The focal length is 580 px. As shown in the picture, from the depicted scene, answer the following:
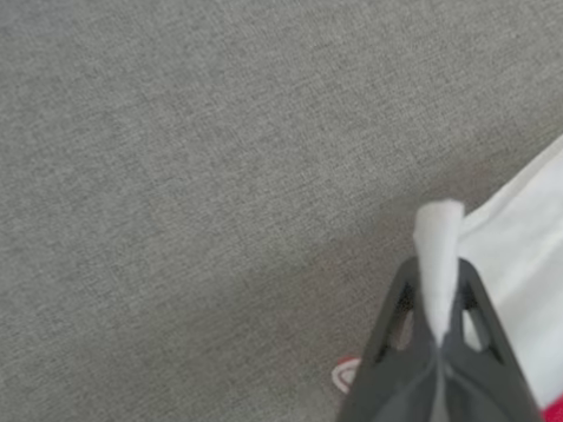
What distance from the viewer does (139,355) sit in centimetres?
21.2

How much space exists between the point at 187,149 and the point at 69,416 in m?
0.095

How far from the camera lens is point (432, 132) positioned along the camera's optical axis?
213 millimetres

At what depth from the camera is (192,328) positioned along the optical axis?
8.34 inches

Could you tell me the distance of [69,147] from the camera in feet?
0.741

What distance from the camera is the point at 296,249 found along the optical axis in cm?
21.2

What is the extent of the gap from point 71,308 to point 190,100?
0.263ft

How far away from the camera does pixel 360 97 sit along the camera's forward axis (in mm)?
218

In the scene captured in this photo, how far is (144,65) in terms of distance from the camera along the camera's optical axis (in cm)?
22.9

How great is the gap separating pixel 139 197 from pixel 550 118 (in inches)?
6.05

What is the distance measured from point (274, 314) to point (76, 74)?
11.1 centimetres

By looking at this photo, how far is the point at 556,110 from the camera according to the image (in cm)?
21.1

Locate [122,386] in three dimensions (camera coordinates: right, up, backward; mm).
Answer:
(-50, -57, -212)

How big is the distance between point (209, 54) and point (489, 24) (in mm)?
108

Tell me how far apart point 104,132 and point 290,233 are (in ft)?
0.242

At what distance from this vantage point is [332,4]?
226mm

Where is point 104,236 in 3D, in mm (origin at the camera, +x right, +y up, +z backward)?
(-57, -9, -219)

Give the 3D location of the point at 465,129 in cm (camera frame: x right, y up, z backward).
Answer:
(6.9, 3.1, -21.2)
